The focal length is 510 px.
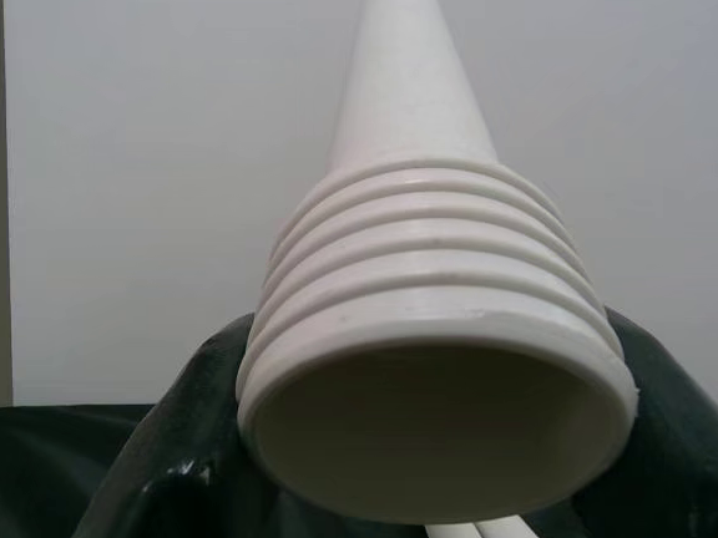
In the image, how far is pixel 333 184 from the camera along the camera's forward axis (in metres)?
0.067

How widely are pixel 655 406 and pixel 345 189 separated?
4.5 cm

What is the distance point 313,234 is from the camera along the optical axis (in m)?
0.063

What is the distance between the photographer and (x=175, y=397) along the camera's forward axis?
64 mm

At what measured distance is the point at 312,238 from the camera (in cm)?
6.2

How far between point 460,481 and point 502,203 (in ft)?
0.128

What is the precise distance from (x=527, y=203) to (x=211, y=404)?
4.6 cm

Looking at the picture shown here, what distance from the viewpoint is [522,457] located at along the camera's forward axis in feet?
0.226

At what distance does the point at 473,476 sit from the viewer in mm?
71

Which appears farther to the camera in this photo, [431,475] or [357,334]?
[431,475]

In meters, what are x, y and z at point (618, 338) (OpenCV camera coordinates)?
(0.034, 0.009, 0.066)

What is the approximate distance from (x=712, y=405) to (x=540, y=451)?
21 millimetres

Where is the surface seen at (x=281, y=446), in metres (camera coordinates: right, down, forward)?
(-0.010, 0.023, 0.067)

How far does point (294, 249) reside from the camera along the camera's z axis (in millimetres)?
65

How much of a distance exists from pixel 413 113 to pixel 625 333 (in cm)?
4.7

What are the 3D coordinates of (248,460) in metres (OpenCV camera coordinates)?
(-0.013, 0.023, 0.062)

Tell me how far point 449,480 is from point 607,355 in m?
0.029

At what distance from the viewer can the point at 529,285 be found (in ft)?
0.183

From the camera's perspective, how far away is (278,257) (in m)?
0.070
